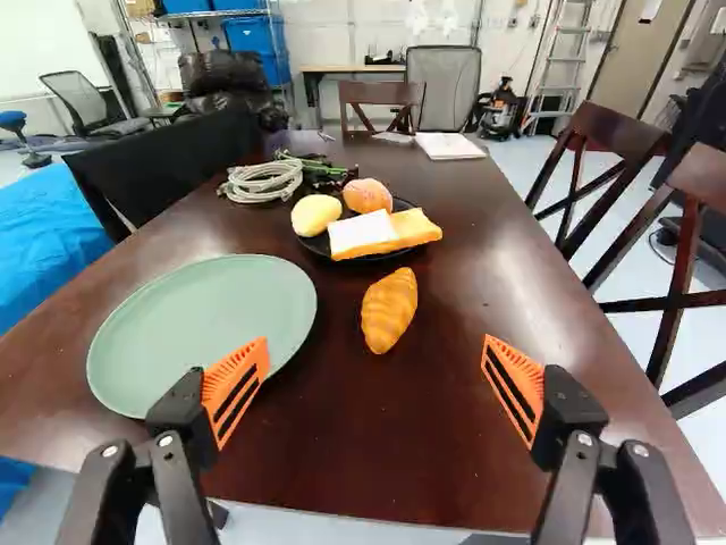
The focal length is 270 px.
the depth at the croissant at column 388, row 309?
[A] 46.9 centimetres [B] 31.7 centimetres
[B]
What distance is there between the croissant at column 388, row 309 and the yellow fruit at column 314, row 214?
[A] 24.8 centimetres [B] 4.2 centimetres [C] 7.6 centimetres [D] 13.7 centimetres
[A]
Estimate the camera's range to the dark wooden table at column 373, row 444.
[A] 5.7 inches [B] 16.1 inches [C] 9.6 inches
[C]
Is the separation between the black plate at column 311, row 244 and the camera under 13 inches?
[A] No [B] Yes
[A]
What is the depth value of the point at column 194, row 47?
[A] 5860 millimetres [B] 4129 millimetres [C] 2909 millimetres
[C]
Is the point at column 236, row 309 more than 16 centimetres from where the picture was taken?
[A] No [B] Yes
[B]
